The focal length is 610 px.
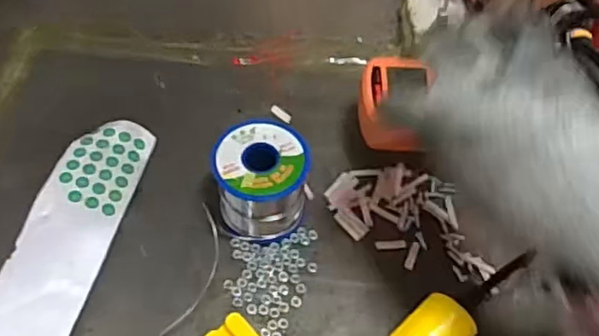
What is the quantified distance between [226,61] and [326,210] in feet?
0.586

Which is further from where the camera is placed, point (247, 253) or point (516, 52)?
point (247, 253)

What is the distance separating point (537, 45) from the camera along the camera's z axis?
0.317 m

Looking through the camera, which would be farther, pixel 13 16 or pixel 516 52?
pixel 13 16

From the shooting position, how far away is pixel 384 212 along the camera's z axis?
0.457 m

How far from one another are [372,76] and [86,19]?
0.289m

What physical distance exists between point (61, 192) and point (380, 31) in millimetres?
318

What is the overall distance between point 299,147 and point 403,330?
135 mm

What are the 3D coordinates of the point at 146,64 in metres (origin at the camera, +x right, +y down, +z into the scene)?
(-0.138, -0.094, 0.539)

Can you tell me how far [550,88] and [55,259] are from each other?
1.053 feet

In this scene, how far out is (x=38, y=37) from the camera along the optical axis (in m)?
0.552

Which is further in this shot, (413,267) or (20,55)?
(20,55)

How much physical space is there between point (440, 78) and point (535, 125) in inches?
2.37

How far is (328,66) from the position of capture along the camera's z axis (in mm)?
543

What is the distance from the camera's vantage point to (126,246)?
42.9cm

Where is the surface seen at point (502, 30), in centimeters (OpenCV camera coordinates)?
(10.7, -7.3, 33.4)

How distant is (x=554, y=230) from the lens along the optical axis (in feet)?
0.855

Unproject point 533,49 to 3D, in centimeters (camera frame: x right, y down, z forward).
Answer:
(11.6, -5.9, 31.5)

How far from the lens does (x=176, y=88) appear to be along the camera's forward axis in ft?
1.729

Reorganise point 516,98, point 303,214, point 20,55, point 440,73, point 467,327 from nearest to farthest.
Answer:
1. point 516,98
2. point 440,73
3. point 467,327
4. point 303,214
5. point 20,55

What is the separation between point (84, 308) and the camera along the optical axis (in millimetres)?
396

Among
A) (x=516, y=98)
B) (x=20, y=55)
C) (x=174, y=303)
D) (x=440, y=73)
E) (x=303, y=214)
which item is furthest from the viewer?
(x=20, y=55)

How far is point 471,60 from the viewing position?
0.326 meters
